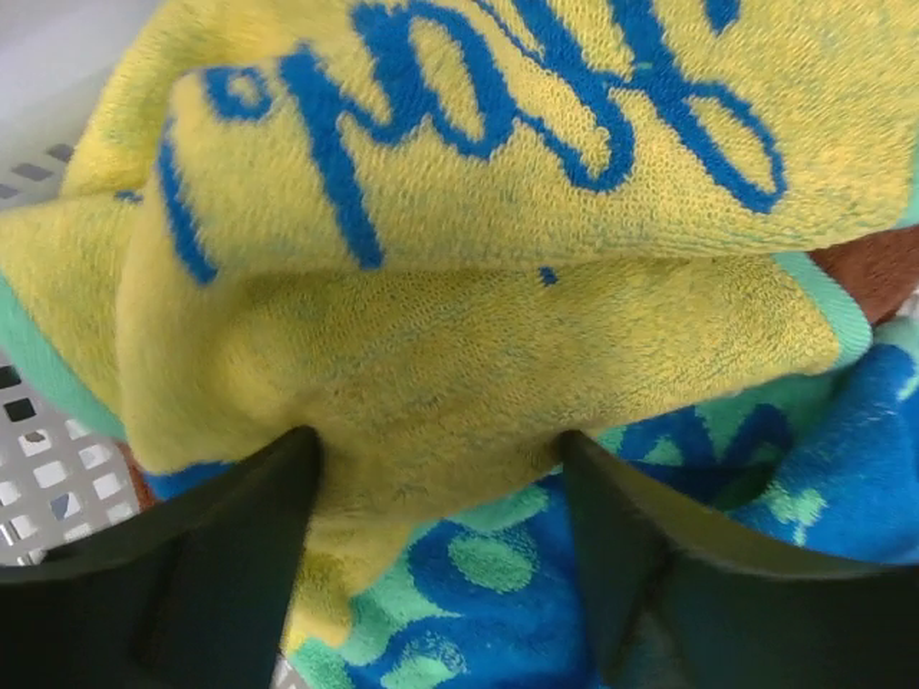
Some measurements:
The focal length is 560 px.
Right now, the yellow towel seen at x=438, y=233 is 2.6 in from the gripper tips.
